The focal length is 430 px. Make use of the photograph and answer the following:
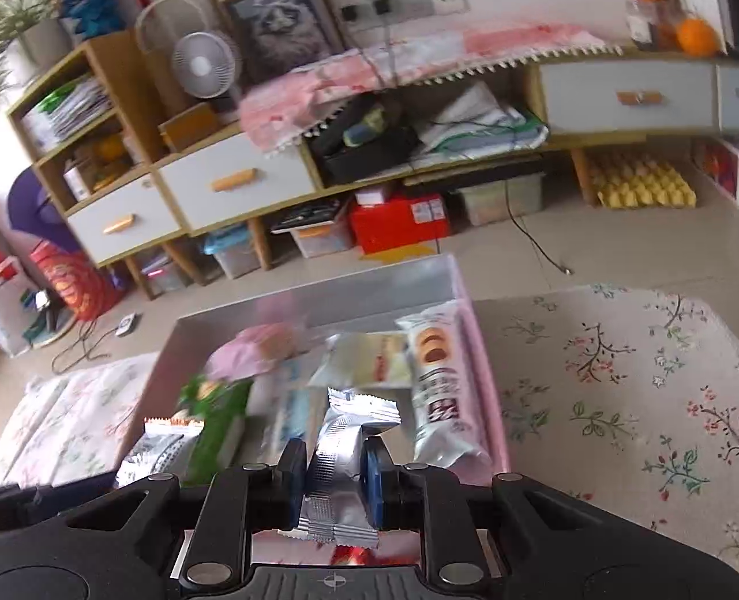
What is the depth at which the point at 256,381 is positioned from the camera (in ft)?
0.987

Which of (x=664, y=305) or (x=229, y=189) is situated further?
(x=229, y=189)

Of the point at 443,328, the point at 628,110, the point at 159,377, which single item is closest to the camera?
the point at 443,328

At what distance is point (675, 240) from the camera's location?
31.09 inches

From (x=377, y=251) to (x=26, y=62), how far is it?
3.650 ft

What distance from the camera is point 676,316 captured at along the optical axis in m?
0.265

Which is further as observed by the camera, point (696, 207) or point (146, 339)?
point (146, 339)

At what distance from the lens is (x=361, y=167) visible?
91.7cm

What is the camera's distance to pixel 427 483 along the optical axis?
0.278ft

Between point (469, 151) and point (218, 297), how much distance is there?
0.755 m

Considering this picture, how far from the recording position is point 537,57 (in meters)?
0.729

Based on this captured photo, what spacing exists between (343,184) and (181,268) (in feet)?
1.913

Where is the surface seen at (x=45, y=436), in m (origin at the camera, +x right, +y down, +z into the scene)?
(-0.354, 0.142, 0.356)

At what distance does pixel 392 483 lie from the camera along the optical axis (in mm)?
93

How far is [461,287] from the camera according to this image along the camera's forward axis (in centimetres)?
29.9

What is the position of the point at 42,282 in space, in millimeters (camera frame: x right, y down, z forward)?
(-1324, -108, 1389)

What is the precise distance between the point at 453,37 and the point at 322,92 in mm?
310
